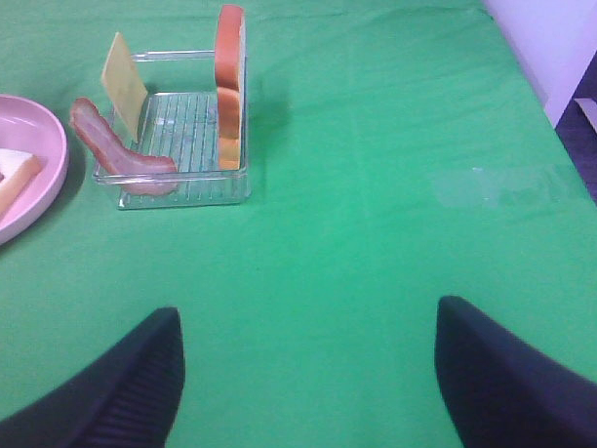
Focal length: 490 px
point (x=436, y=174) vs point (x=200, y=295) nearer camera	point (x=200, y=295)
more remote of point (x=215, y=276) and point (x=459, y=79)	point (x=459, y=79)
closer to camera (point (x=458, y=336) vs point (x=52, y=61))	point (x=458, y=336)
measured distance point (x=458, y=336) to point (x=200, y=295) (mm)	321
